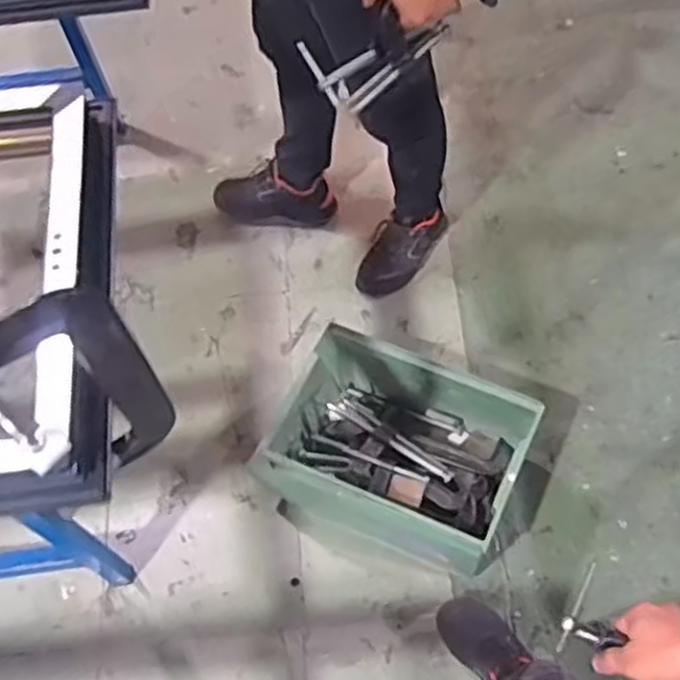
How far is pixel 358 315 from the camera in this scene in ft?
5.849

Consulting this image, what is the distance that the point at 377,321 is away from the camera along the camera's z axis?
177.5 centimetres

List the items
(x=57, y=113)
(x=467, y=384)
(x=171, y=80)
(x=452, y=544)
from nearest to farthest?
(x=57, y=113) < (x=452, y=544) < (x=467, y=384) < (x=171, y=80)

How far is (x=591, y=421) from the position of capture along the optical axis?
160.2 cm

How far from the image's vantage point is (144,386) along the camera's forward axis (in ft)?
2.402

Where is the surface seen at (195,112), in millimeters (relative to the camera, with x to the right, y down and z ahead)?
(-373, -582, 2140)

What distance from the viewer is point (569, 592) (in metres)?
1.405

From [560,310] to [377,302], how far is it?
42.7 cm

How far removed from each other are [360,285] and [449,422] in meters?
0.441

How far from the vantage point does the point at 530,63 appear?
7.003 ft

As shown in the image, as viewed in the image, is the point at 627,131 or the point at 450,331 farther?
the point at 627,131

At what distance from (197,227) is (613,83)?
3.900 ft

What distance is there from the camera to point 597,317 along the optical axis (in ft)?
5.688

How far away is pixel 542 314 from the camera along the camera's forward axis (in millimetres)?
1748

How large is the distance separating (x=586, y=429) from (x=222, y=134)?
119.7cm

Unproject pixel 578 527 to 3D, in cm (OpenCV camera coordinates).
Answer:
(49.1, 38.4, 148.4)

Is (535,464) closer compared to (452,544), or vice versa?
(452,544)

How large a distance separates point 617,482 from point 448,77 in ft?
3.773

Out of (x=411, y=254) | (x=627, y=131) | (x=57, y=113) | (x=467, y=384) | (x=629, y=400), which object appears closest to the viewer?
(x=57, y=113)

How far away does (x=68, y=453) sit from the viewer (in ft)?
2.421

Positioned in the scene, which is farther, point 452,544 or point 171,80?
point 171,80

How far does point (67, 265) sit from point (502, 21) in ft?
5.675

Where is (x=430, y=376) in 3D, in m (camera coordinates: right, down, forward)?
(0.178, 0.075, 1.474)
